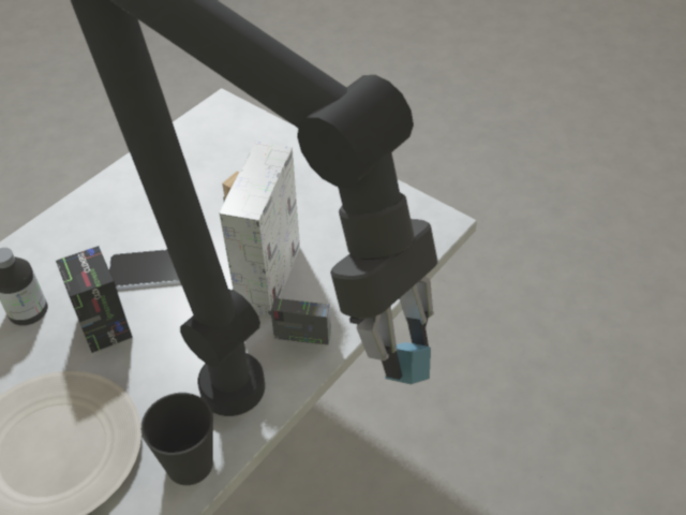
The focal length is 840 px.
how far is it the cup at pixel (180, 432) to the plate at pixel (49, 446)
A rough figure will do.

19 cm

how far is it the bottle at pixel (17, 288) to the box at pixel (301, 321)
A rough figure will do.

42 cm

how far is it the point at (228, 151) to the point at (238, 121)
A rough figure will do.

9 cm

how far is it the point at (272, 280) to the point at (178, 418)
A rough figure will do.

26 cm

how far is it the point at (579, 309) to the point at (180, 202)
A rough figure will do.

163 cm

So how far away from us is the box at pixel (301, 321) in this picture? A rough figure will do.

127 cm

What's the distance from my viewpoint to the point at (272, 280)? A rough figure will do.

130 cm

